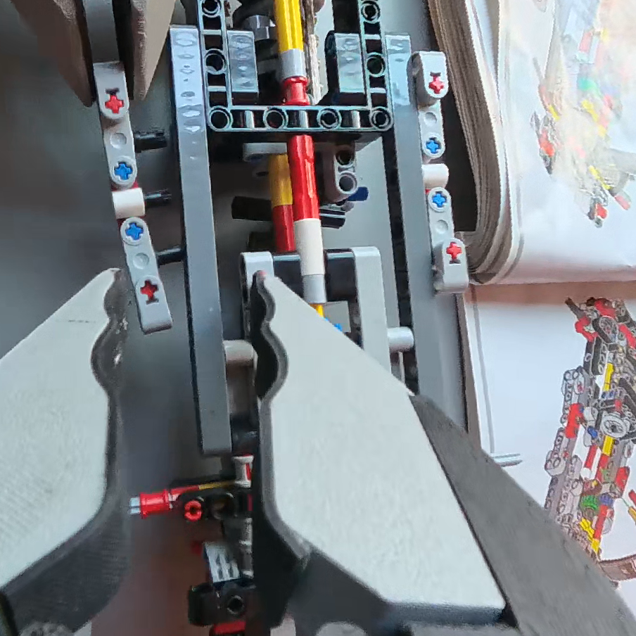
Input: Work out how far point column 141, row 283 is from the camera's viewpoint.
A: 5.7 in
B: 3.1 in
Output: A: 5.7 in
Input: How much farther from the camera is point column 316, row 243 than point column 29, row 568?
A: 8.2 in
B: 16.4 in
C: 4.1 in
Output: C: 4.1 in
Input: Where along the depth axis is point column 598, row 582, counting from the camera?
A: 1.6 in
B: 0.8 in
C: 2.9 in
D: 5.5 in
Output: C: 2.9 in
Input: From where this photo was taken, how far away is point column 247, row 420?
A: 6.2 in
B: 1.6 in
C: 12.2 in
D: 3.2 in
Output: A: 6.2 in
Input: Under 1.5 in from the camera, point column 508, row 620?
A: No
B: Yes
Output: A: No
